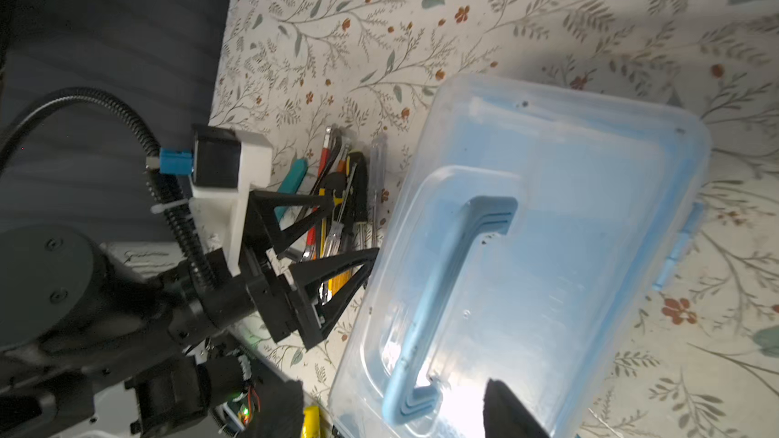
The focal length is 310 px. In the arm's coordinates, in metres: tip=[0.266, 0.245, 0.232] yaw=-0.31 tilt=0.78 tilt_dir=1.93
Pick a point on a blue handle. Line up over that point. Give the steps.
Blue handle: at (487, 212)
Going straight down, the gripper lands at: (479, 334)
Offset right in the image ≈ 0.017 m
Offset up in the image ≈ 0.059 m
Image right, in the arm's axes = (cos(yaw), sin(yaw)) = (cos(-0.31), sin(-0.31)) = (0.952, -0.305)
Image up, in the arm's axes = (-sin(yaw), cos(yaw)) = (0.305, 0.952)
Move = offset right × image right + offset up × image up = 0.017 × (0.952, -0.305) + 0.059 × (0.305, 0.952) = (0.034, 0.051) m
Target = tip + move = (0.266, 0.245) + (0.034, 0.051) = (0.300, 0.296) m
Distance to move = √(0.034² + 0.051²) = 0.061 m
Lined up before the move (within 0.02 m)? 0.061 ≥ 0.02, so no
